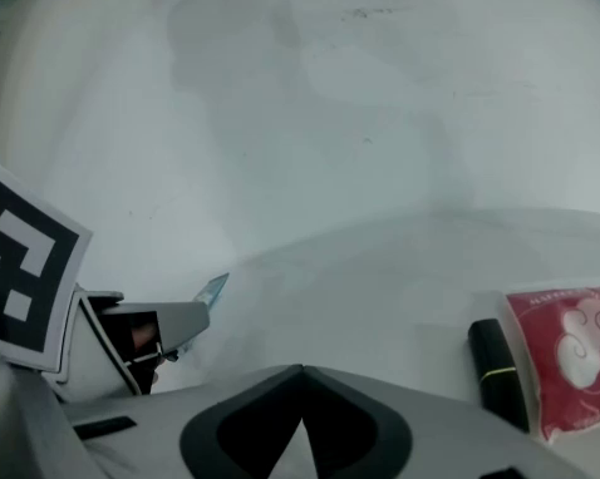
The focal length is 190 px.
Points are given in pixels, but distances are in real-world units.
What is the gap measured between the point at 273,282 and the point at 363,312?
140mm

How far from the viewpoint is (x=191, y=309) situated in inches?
5.00

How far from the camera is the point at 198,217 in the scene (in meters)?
0.344

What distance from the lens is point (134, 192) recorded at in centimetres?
33.6

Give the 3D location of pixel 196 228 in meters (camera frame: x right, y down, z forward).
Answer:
(-0.208, -0.026, 0.355)

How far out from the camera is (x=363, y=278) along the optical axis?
19.4 cm

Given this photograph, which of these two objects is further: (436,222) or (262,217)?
(262,217)

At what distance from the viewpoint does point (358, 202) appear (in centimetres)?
29.3

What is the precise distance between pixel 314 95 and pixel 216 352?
356 mm

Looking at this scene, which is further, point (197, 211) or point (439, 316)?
point (197, 211)

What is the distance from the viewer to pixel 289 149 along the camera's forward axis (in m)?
0.279

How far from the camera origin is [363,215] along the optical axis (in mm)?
299

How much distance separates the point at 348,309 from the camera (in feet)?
0.545

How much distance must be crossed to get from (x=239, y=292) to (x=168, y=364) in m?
0.143

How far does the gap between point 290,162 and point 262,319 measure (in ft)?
0.749

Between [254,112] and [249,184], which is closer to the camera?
[254,112]

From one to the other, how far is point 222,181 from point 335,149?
0.626 ft

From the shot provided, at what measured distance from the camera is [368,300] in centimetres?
16.6

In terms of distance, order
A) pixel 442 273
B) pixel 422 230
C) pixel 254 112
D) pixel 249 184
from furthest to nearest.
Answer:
pixel 249 184, pixel 254 112, pixel 422 230, pixel 442 273

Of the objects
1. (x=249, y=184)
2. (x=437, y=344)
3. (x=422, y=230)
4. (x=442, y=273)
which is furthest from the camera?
(x=249, y=184)

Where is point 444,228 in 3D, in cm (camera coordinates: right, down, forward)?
(18.9, -2.0, 21.3)

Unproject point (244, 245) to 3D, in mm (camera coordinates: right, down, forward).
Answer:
(-107, 10, 354)

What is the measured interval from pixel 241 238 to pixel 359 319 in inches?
10.52
